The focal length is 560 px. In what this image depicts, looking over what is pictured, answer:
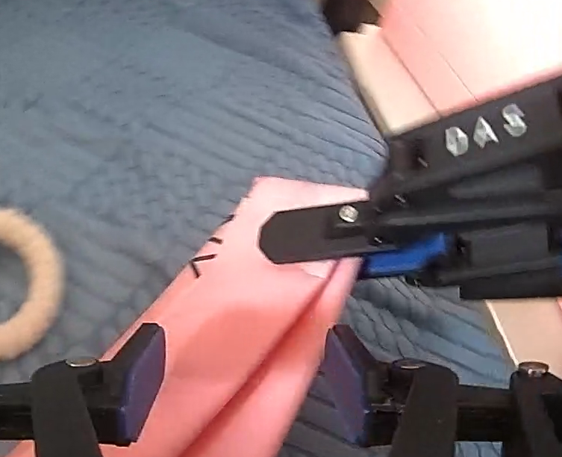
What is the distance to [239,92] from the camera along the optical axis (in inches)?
12.91

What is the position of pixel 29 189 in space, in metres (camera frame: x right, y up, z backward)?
(-0.120, 0.019, -0.245)

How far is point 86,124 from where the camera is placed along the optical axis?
282mm

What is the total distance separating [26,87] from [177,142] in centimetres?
9.7

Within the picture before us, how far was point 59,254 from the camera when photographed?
0.23 m

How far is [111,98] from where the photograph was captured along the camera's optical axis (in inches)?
11.75

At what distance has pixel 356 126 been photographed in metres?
0.33

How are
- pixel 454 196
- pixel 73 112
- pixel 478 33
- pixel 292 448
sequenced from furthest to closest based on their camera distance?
pixel 478 33
pixel 73 112
pixel 292 448
pixel 454 196

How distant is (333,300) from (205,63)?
0.23 metres

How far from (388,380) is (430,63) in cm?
39.1

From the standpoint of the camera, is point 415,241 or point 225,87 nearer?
point 415,241

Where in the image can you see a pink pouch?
[248,336]

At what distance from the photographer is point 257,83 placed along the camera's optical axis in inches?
13.33

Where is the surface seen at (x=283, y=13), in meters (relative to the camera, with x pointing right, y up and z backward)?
(0.003, 0.159, -0.387)

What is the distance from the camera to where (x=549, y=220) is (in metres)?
0.11

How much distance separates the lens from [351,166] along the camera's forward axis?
0.31m

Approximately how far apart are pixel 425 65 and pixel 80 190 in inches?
12.36

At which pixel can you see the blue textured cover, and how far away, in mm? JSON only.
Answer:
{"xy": [69, 37], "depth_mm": 320}

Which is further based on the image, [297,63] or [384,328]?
[297,63]
